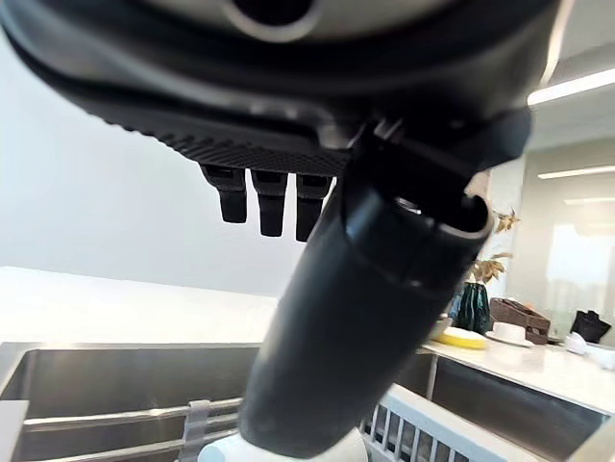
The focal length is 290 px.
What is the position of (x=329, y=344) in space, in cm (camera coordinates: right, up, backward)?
(0.2, -2.4, -6.7)

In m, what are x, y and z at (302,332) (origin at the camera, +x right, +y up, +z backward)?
(-0.005, -0.022, -0.069)

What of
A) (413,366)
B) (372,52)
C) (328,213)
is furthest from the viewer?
(413,366)

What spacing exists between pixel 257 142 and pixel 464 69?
41 millimetres

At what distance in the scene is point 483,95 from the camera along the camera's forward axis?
0.05 metres

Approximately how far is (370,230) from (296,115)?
2.6 cm

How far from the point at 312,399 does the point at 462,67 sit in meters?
0.08

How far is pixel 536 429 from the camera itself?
51.1 centimetres

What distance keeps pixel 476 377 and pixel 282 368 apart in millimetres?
684

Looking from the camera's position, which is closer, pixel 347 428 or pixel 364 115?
pixel 364 115

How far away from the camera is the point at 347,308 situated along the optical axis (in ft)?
0.21

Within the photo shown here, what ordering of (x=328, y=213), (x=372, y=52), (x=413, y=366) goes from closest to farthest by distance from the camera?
(x=372, y=52), (x=328, y=213), (x=413, y=366)

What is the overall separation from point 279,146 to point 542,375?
785 millimetres

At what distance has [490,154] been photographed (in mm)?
57

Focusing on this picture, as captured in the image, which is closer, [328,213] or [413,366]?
[328,213]

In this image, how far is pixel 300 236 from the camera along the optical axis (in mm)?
154

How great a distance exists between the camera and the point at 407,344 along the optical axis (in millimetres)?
65

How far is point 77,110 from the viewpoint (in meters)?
0.70

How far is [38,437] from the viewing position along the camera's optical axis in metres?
0.22

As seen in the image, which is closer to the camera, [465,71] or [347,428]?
[465,71]

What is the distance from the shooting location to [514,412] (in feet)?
1.79

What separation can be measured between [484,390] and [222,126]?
28.36 inches

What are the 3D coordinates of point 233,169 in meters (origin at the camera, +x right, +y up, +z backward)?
(-0.031, 0.026, -0.105)
